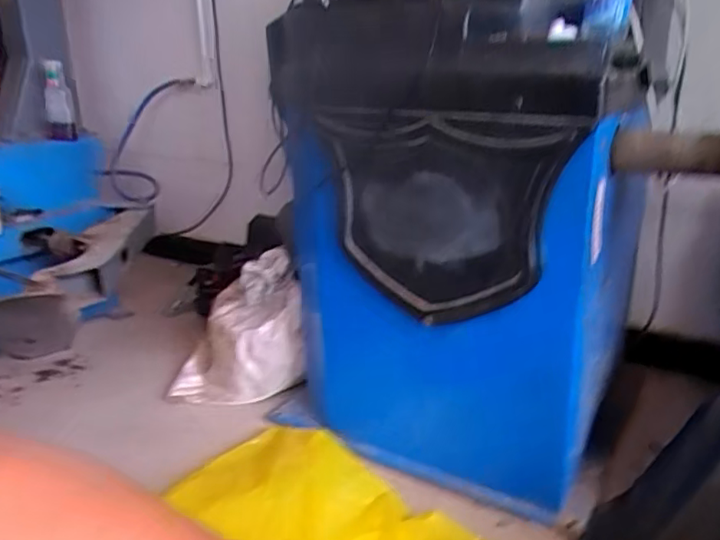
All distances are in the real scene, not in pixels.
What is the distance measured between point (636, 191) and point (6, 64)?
5.258 feet

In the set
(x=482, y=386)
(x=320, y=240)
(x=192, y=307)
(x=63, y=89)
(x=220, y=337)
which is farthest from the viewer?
(x=192, y=307)

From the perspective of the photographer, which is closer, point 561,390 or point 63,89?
point 561,390

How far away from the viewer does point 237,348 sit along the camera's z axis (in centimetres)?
133.4

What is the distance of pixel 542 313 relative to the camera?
0.882 meters

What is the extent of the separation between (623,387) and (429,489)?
1.894 feet

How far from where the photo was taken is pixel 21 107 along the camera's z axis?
1645 mm

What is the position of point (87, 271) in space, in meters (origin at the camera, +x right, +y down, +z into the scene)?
(-0.542, 0.004, 1.221)

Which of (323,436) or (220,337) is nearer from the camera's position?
(323,436)

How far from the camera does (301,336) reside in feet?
4.214

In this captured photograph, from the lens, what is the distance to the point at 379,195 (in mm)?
919

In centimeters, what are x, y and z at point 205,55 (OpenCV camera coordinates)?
(-41.3, -57.8, 162.2)

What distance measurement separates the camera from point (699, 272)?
4.136 ft

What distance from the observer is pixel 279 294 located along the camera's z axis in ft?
4.335

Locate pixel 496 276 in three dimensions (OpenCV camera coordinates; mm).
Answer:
(204, 10, 870)

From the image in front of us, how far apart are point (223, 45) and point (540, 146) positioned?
97.7 cm

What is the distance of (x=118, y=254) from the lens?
135.7cm

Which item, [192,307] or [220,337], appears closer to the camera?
[220,337]

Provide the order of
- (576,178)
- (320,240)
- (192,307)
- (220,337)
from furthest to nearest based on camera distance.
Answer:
(192,307), (220,337), (320,240), (576,178)

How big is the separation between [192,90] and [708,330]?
1.507 metres

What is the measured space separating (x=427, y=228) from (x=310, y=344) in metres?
0.544

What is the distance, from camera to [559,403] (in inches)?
38.63

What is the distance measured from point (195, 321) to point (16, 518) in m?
1.602
